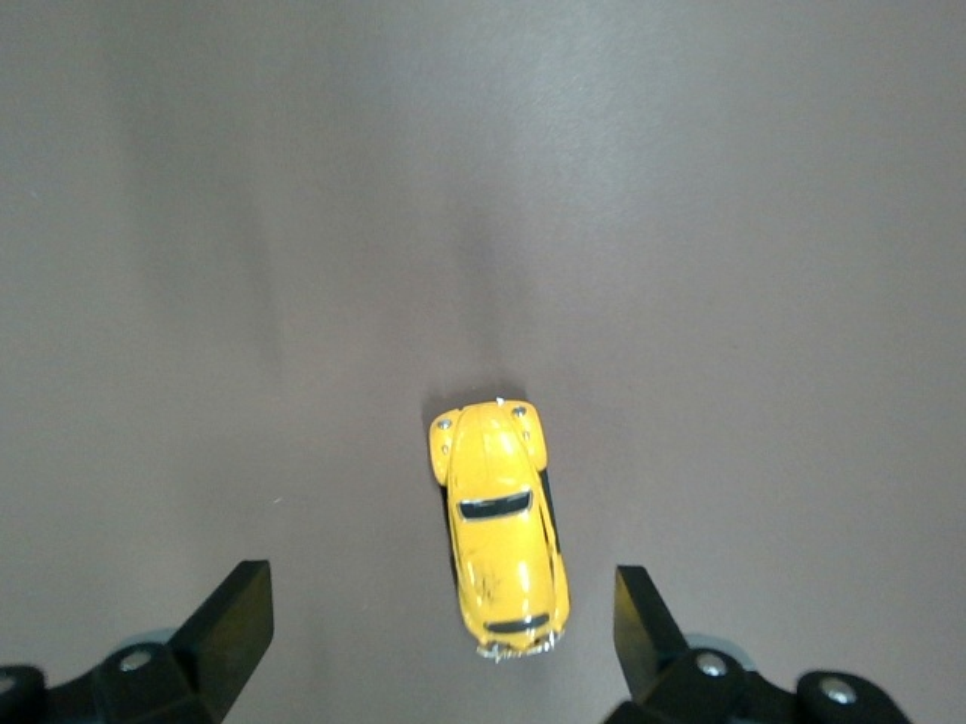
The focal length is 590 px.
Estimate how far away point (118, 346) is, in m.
0.26
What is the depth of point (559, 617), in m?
0.24
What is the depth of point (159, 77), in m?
0.25
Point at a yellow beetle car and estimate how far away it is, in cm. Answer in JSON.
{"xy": [488, 448], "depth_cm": 22.8}
